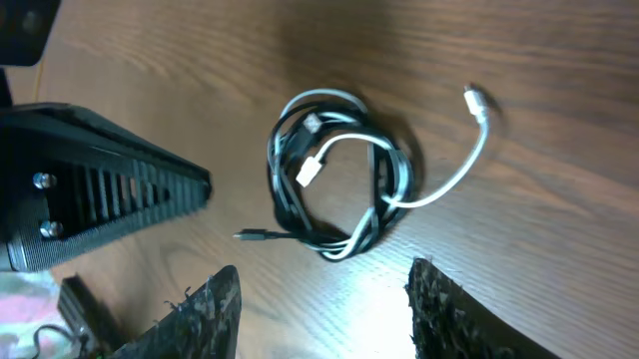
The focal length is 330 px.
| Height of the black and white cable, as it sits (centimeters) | 1.9 |
